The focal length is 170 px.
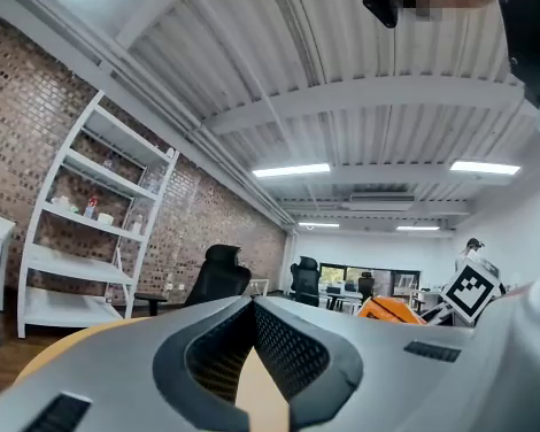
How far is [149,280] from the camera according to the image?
195.0 cm

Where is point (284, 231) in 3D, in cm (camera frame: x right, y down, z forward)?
(52.4, 56.6, 630.9)

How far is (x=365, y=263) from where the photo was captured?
4990 millimetres

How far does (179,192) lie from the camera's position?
7.751ft

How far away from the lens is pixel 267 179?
3.722 metres

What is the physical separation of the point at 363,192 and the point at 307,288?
282.0cm

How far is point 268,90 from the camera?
177.1cm

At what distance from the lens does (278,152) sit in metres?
2.977

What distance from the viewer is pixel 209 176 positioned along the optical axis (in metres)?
2.916

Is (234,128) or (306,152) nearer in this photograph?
(234,128)

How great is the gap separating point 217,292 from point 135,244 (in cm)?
150.4

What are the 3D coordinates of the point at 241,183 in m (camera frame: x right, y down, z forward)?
(-0.582, -0.682, 3.527)

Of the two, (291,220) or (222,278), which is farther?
(291,220)

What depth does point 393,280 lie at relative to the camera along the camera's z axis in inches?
194.06

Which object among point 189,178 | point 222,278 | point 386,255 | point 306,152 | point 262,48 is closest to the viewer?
point 222,278

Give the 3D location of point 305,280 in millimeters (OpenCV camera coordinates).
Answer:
(454, 834, 2166)

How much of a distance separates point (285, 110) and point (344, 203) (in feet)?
9.198

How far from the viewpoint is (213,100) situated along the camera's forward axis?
1986 millimetres

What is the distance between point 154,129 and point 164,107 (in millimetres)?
400

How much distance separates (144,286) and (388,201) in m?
4.526

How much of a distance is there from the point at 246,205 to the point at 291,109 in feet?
8.634

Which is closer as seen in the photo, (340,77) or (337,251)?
(340,77)

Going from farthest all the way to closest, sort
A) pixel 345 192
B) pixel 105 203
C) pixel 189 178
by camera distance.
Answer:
pixel 345 192
pixel 189 178
pixel 105 203
